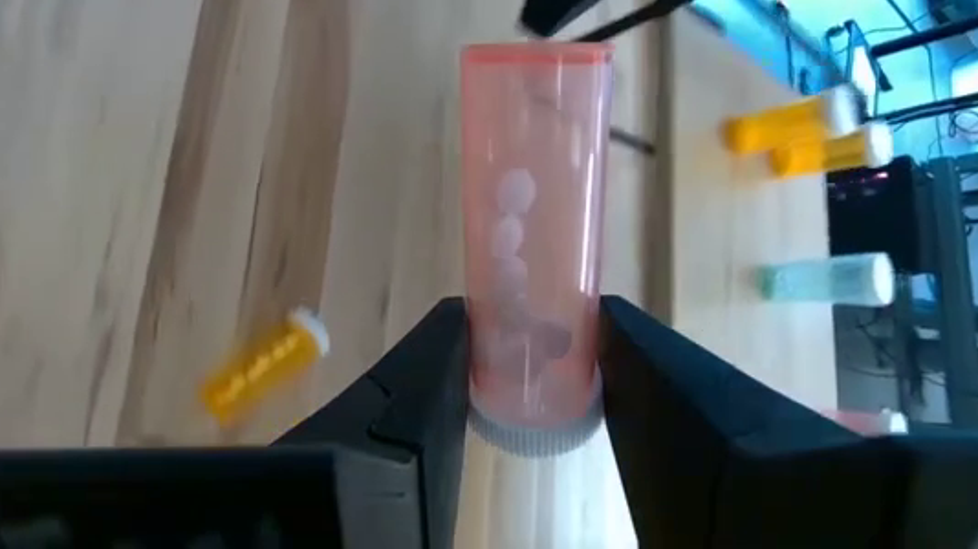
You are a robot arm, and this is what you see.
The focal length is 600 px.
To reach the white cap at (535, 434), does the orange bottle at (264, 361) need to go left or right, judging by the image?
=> right
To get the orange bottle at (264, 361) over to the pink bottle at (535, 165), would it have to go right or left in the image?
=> right
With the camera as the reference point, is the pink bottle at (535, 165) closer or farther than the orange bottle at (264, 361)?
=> closer
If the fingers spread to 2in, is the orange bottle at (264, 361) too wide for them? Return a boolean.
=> false
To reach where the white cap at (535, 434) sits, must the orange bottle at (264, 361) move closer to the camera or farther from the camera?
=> closer
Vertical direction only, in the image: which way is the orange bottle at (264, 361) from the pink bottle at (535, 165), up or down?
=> down
